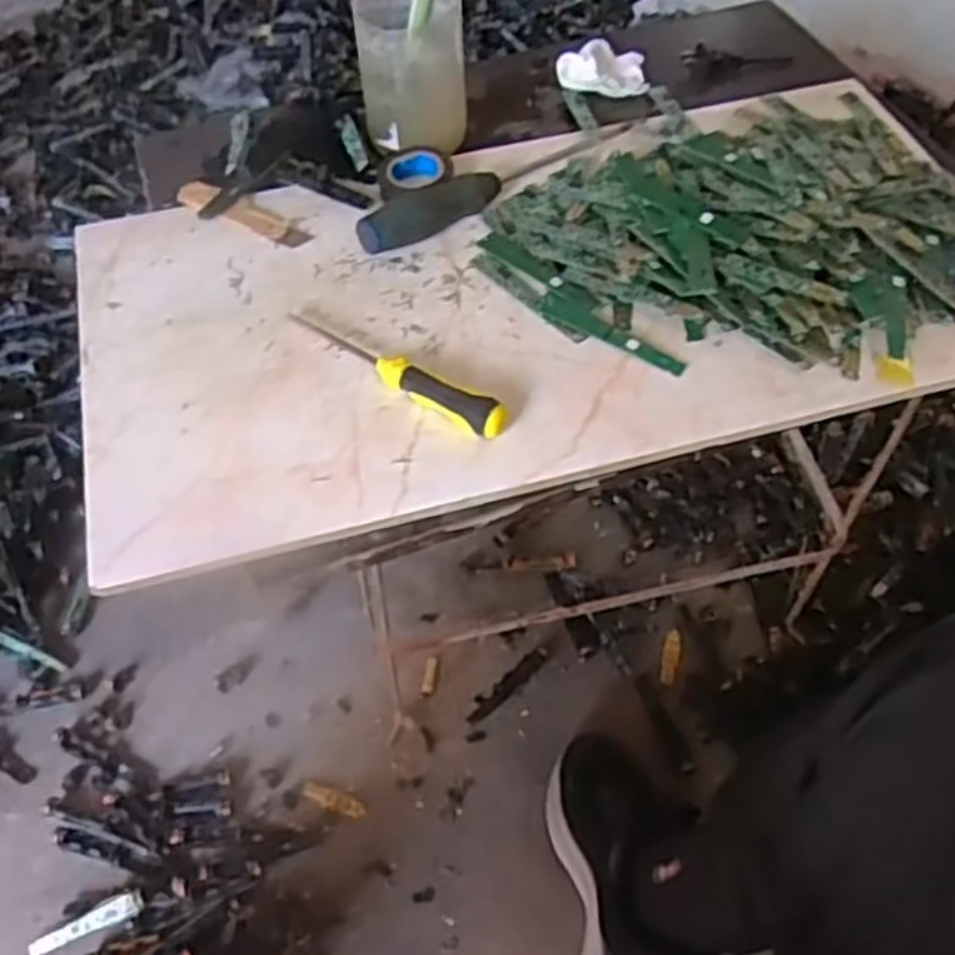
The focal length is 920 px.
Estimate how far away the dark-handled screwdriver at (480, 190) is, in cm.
63.3
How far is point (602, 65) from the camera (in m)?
0.72
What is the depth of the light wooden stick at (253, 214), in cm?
63.6
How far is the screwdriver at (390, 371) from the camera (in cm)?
53.6
